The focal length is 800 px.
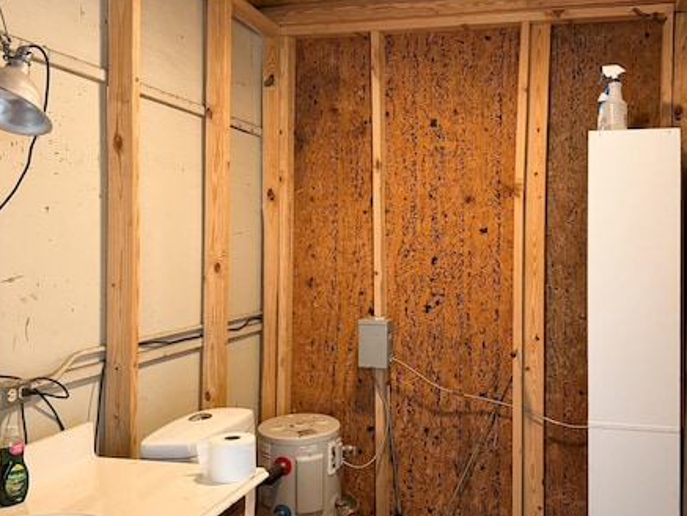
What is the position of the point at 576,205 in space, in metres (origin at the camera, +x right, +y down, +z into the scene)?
(1.04, -0.23, 3.61)

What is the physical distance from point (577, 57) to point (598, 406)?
5.32ft

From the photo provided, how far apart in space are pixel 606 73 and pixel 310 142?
1.46 meters

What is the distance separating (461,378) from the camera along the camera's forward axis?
373 centimetres

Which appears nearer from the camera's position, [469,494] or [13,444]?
[13,444]

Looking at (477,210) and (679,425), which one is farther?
(477,210)

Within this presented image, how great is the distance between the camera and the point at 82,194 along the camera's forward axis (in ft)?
7.90

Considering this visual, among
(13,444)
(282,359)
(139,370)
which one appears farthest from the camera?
(282,359)

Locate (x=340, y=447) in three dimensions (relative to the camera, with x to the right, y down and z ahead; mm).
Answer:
(-15, 819, 3452)

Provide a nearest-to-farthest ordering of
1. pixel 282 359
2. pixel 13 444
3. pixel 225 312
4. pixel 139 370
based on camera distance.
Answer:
pixel 13 444, pixel 139 370, pixel 225 312, pixel 282 359

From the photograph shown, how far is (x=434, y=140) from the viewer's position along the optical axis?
12.3 feet

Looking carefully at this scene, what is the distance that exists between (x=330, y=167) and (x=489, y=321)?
1052 millimetres

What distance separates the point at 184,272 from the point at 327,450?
3.21ft

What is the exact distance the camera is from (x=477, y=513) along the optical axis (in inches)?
147

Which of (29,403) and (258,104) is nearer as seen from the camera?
(29,403)

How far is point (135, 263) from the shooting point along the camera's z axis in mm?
2502

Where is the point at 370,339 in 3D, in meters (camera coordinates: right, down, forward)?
(0.12, 0.37, 3.70)

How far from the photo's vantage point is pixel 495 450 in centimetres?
370

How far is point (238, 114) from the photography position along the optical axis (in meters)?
3.54

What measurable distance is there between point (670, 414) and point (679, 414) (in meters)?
0.04

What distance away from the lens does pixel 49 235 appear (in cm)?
226

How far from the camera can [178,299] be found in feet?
9.76

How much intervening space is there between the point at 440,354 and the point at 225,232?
122 cm
